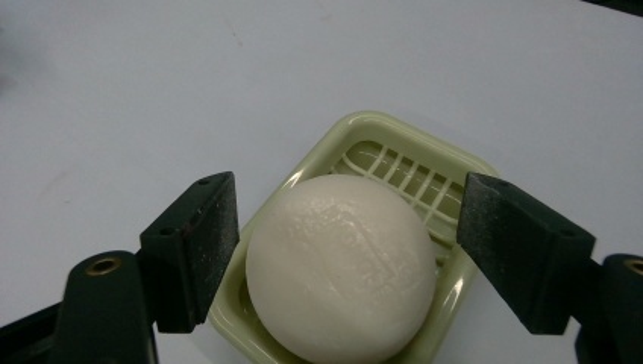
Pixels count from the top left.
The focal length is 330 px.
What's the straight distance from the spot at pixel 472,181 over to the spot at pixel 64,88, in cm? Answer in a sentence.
In the real scene, the spot at pixel 472,181 and the spot at pixel 64,88 are separated by 28.0 cm, point to point.

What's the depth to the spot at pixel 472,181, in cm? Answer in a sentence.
The camera sees the spot at pixel 472,181 at a depth of 9.3 cm.

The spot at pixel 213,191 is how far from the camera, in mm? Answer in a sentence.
In this image, the depth of the spot at pixel 213,191 is roughly 84 mm.

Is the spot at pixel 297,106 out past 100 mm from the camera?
yes

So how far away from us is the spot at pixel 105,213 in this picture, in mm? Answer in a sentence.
The distance between the lens and the spot at pixel 105,213 is 182 mm.

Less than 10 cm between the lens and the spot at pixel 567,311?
yes

